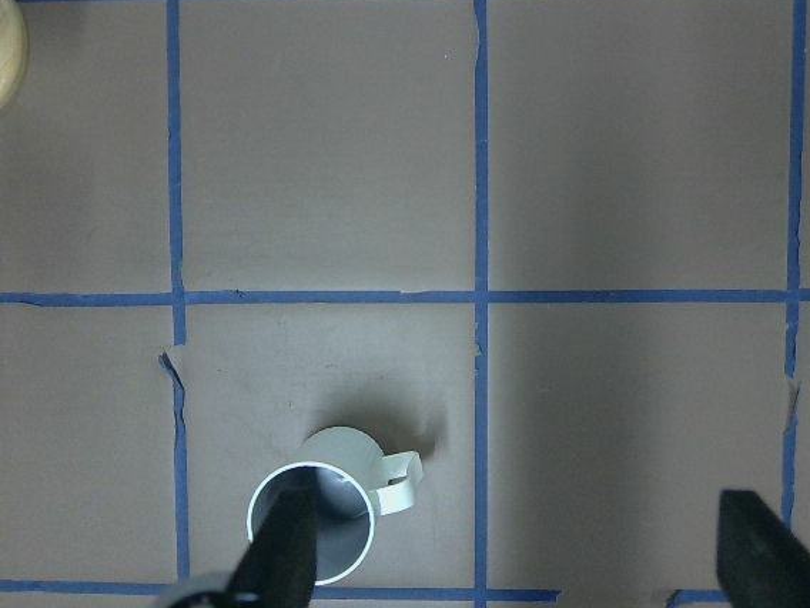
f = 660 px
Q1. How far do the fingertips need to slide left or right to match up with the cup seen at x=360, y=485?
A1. 0.079 m left.

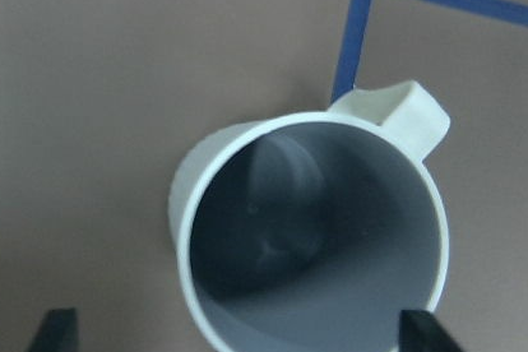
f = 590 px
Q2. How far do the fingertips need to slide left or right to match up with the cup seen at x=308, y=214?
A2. 0.041 m right.

